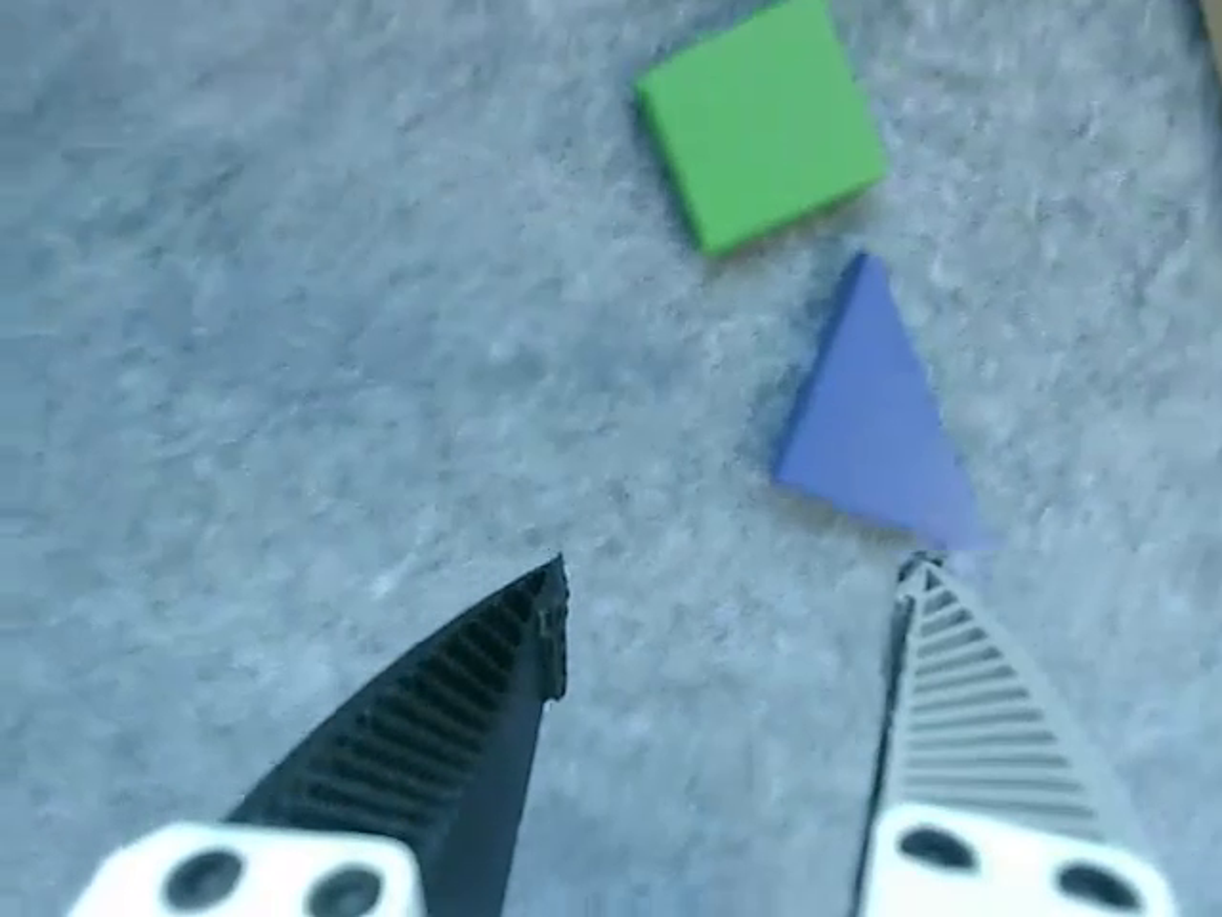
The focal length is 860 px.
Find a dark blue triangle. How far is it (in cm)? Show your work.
Pixel: (871, 409)
Edge pixels: (773, 459), (934, 395)
Span in pixels = √((934 − 773)² + (459 − 395)²) = 173 px
Actual span ≈ 3.2 cm
Depth = focal length × actual span / span in pixels = 860 × 3.2 / 173 = 15.9 cm
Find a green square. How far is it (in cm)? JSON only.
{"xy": [758, 121], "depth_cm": 15.4}
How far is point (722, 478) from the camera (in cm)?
17.7
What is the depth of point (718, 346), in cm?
17.2
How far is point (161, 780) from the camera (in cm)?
20.2
